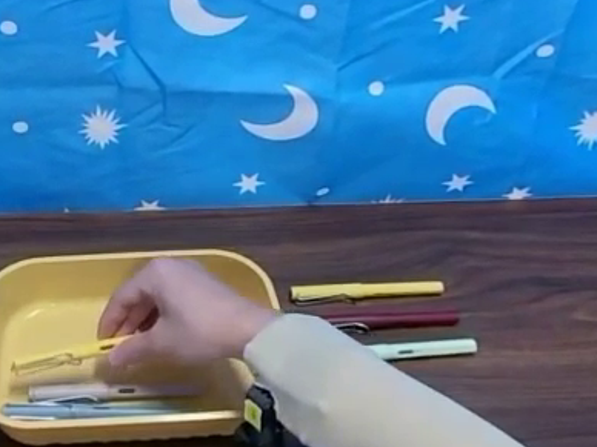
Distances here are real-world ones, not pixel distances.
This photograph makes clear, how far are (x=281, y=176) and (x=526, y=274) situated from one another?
0.795 ft

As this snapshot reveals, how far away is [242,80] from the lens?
674 millimetres

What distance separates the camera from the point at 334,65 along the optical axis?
0.681 meters

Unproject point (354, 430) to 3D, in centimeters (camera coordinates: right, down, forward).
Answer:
(2.8, 12.7, 47.3)

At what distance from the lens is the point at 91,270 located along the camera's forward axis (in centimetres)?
65.2

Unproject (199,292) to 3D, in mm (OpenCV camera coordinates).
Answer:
(-69, 53, 538)

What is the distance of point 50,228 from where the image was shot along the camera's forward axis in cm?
75.4

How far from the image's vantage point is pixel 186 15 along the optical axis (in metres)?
0.615

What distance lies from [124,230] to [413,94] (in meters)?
0.316

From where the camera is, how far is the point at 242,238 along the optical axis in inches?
30.16

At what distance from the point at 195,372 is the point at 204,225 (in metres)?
0.185

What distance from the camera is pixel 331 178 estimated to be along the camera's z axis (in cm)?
78.7

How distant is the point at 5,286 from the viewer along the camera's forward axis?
0.631 m

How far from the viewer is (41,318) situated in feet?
2.097

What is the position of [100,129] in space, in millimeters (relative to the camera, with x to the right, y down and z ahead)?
(-182, -94, 685)
